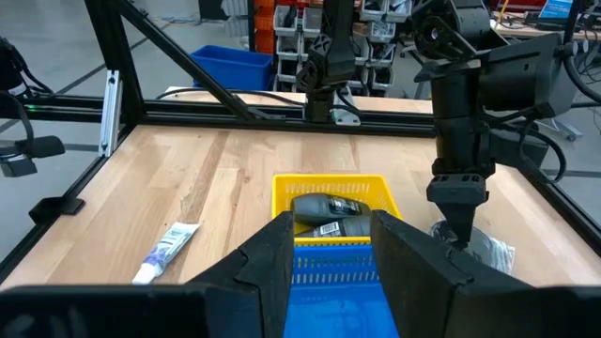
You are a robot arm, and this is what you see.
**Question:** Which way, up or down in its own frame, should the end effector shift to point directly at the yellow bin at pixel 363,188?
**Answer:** Move the gripper down.

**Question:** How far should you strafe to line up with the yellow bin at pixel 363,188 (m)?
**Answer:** Looks like 0.075 m right.

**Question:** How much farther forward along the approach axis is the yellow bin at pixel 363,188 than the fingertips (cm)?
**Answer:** Something like 28.8 cm.

